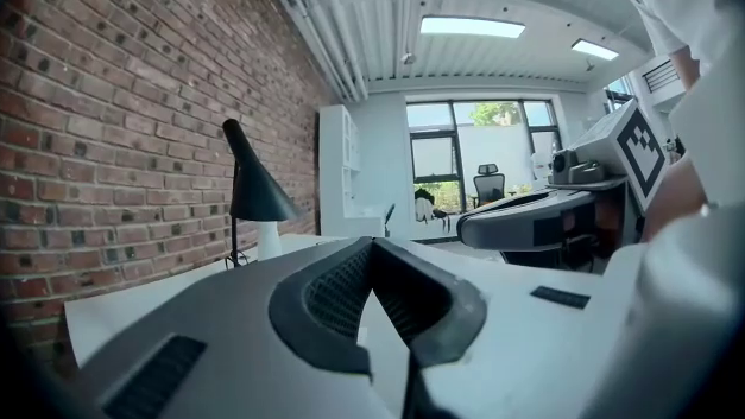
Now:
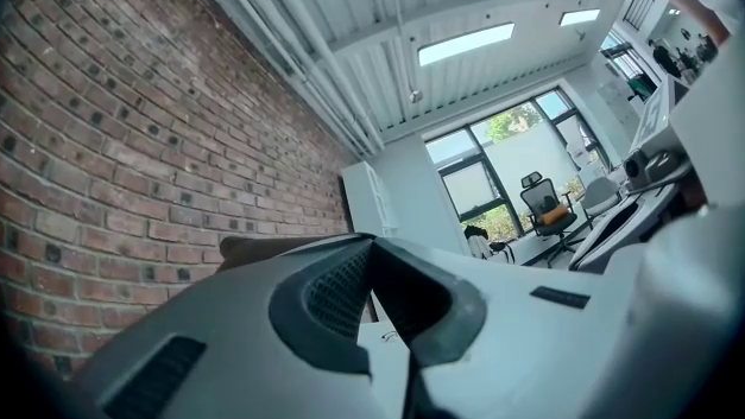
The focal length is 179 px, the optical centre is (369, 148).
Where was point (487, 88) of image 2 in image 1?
[482, 74]
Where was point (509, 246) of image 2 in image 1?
[449, 217]
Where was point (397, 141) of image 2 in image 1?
[380, 95]
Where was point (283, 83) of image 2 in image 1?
[283, 13]
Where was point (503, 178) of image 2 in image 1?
[464, 159]
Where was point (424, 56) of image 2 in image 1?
[428, 24]
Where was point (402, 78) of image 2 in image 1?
[401, 38]
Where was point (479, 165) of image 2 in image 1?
[448, 140]
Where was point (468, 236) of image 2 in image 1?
[417, 197]
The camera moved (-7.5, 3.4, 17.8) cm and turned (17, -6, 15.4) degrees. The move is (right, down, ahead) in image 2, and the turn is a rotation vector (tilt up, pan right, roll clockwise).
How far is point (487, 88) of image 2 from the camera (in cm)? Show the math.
Match in image 1: (482, 74)
Lens distortion: too large to triangulate
Depth ≈ 300.3 cm
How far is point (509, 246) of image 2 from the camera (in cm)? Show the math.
Match in image 1: (449, 217)
Lens distortion: too large to triangulate
Depth ≈ 202.8 cm
